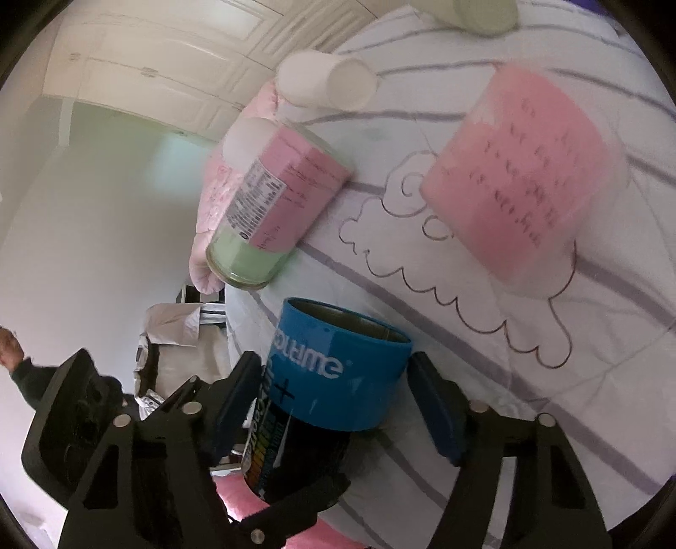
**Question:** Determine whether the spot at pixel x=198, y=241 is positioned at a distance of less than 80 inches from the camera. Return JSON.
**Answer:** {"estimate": true}

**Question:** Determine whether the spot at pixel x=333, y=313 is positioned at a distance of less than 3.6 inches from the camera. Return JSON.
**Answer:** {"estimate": false}

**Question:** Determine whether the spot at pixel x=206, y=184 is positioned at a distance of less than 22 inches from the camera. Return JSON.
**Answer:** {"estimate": false}

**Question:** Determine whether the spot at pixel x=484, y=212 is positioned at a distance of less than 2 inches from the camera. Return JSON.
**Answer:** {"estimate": false}

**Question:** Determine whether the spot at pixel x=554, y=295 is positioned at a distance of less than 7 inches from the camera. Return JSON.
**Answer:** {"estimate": true}

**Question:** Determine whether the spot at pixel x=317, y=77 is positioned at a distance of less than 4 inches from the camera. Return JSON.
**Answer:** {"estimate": false}

